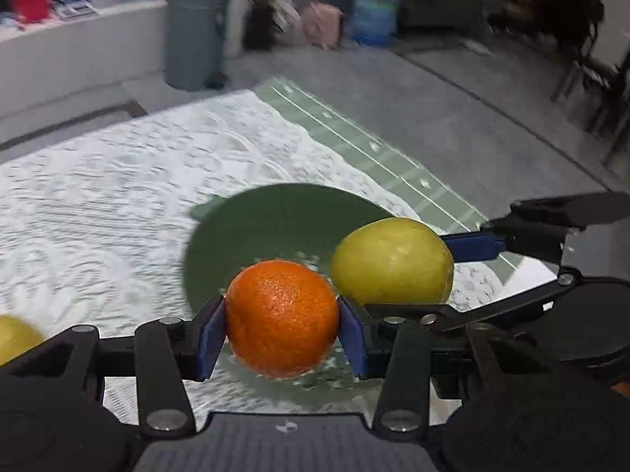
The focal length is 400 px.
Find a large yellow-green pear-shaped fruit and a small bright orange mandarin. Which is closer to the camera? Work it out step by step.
Large yellow-green pear-shaped fruit: at (391, 261), depth ≈ 19.6 cm
Small bright orange mandarin: at (282, 306), depth ≈ 13.2 cm
Comparison: 13.2 < 19.6
Closer: small bright orange mandarin
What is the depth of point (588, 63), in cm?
204.8
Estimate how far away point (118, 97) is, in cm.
141.9
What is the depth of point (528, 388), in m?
0.06
